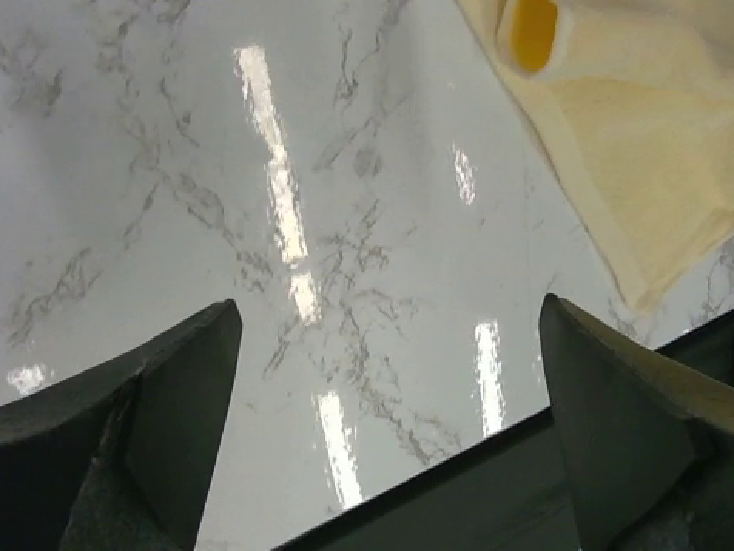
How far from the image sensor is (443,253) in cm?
27.3

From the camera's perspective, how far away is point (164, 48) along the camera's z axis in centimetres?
19.4

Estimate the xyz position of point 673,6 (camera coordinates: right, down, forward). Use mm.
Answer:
(152, -133, 284)

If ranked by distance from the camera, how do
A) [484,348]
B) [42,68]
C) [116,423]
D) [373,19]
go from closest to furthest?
[116,423]
[42,68]
[373,19]
[484,348]

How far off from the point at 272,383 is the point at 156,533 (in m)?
0.154

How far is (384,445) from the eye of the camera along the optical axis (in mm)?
298

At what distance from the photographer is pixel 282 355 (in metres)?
0.255

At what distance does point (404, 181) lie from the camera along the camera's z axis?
0.251 meters

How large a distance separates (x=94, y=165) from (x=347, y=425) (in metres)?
0.157

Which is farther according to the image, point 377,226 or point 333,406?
point 333,406

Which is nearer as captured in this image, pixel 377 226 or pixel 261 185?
pixel 261 185

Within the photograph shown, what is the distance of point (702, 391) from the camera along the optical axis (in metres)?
0.092

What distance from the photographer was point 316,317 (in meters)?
0.256

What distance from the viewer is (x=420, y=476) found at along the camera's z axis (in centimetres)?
31.8

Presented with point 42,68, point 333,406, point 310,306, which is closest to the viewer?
point 42,68

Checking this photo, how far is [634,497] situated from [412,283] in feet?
0.598

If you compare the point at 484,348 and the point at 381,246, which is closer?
the point at 381,246

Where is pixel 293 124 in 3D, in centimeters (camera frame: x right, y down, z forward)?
(-2.7, -5.6, 22.2)

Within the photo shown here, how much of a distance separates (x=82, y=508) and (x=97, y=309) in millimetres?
148

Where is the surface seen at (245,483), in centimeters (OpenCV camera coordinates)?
(-5.2, 9.0, 26.9)

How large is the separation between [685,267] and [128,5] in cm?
33.1

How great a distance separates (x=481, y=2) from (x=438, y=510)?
25.2 cm

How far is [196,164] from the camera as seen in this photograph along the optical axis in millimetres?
212
